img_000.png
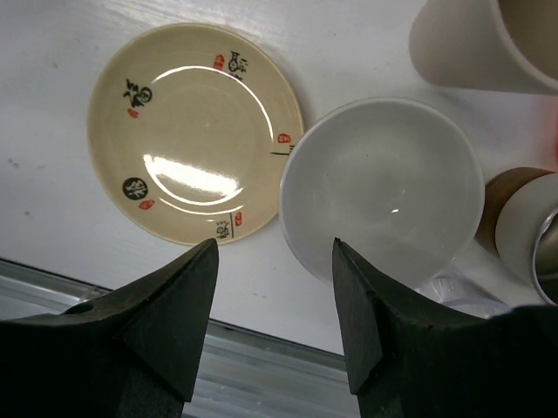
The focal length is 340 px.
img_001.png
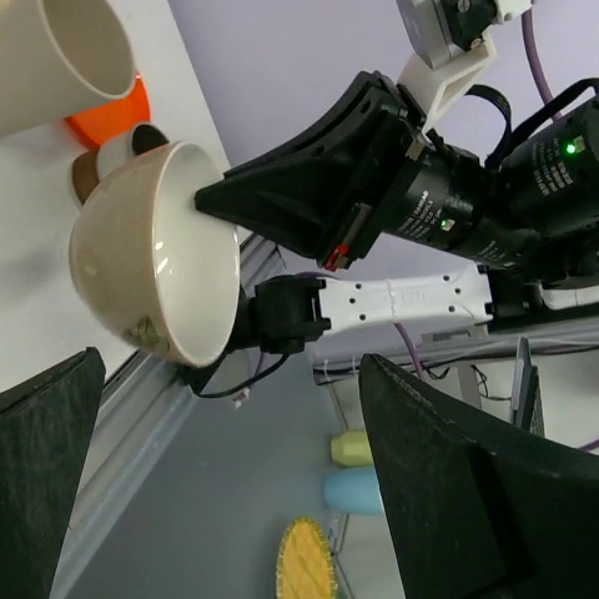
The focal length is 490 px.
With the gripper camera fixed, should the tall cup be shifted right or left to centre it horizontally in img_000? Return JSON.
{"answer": "left"}
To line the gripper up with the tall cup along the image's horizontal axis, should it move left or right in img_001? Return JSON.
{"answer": "left"}
